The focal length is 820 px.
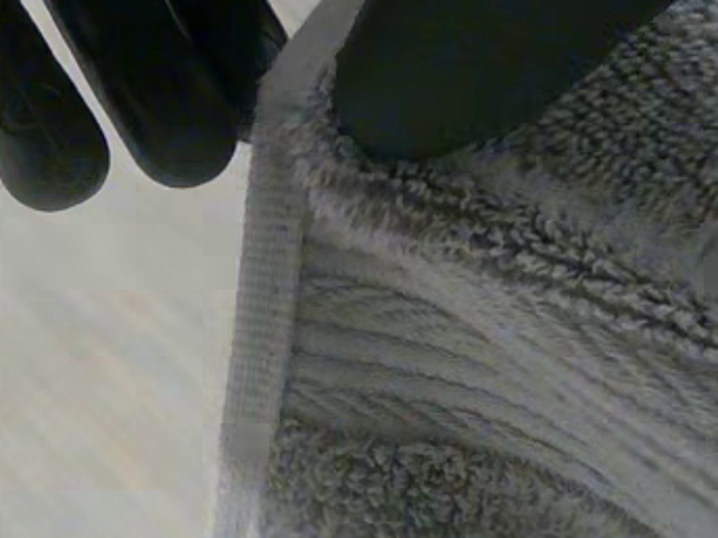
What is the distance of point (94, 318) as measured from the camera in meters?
0.55

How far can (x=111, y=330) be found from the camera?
1.810ft

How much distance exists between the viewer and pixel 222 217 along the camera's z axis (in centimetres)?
56.4

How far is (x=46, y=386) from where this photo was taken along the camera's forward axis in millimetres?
543

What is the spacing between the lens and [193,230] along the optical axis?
0.56 metres

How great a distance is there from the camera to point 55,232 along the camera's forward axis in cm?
53.3
